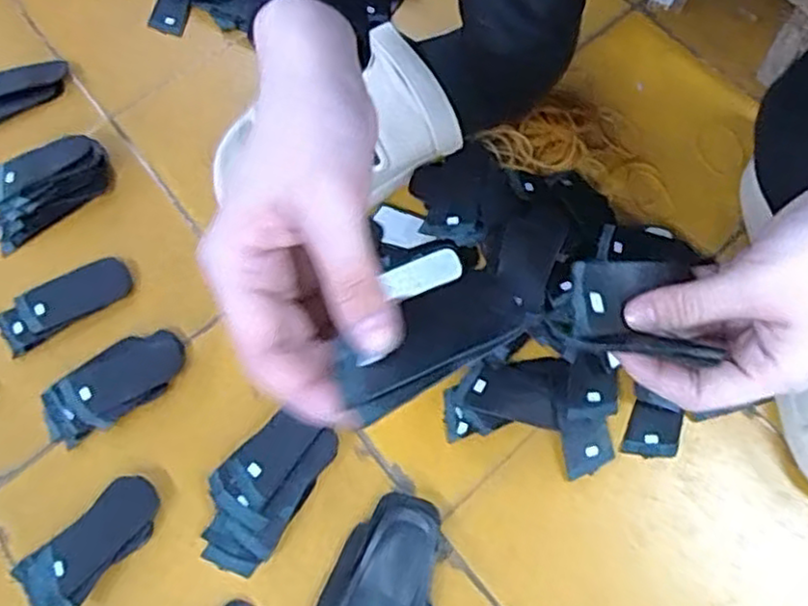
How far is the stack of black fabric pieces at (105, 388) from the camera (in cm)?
46.4
